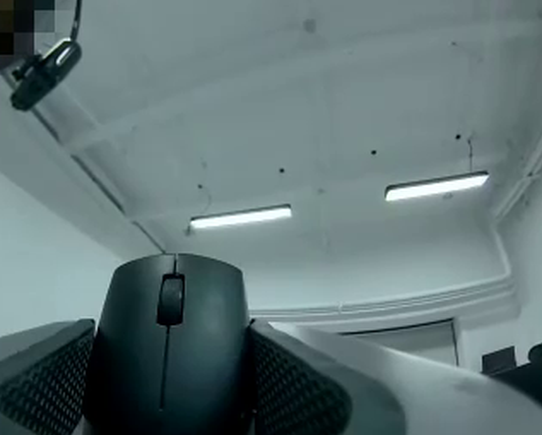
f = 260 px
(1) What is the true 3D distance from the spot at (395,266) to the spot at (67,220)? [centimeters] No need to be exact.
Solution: 444
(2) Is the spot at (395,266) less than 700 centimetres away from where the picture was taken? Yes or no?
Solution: Yes.
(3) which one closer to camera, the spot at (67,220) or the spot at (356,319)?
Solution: spot at (67,220)
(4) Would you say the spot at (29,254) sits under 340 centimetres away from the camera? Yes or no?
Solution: Yes.
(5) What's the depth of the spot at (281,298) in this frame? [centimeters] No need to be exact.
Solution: 401
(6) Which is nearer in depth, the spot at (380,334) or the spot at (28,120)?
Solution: spot at (28,120)
